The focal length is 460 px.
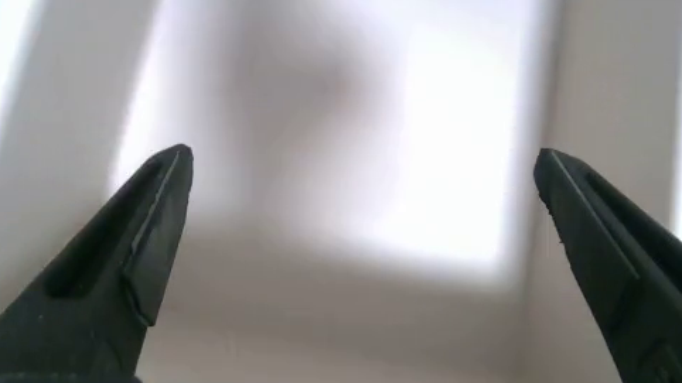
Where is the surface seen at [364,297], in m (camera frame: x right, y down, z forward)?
(0.018, 0.080, 0.355)

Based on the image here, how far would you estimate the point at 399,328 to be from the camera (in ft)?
1.18

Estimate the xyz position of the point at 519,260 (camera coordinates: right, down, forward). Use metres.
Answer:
(0.139, 0.054, 0.364)

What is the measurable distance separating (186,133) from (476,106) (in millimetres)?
224

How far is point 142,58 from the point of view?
1.108 feet

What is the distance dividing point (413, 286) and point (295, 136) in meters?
0.15

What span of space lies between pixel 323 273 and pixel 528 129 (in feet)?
0.63

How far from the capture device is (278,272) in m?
0.35

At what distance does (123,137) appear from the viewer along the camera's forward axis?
34.0 cm

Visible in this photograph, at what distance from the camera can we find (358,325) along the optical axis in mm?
354

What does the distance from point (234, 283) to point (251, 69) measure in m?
0.16

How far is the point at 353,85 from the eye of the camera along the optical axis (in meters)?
0.35

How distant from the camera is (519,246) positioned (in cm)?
36.4

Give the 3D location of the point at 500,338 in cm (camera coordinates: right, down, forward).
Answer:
(12.3, 11.4, 36.5)

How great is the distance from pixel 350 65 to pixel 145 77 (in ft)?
0.51

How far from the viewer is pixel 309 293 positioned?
353 mm

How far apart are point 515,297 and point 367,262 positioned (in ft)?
0.39

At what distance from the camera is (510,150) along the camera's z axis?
0.36 m
